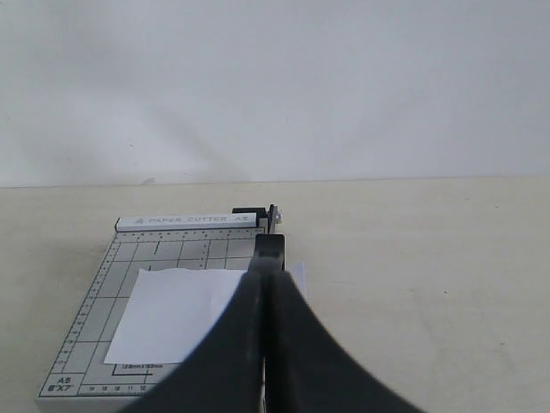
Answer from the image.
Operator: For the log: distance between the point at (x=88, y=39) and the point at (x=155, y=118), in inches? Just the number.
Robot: 5.0
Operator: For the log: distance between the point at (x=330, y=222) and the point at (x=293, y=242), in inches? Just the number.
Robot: 2.4
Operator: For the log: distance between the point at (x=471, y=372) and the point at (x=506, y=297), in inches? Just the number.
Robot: 4.0
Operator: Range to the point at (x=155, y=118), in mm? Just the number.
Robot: 601
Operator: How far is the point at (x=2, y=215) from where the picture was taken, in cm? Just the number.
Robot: 61.6
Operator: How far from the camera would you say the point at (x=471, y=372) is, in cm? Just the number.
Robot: 39.6
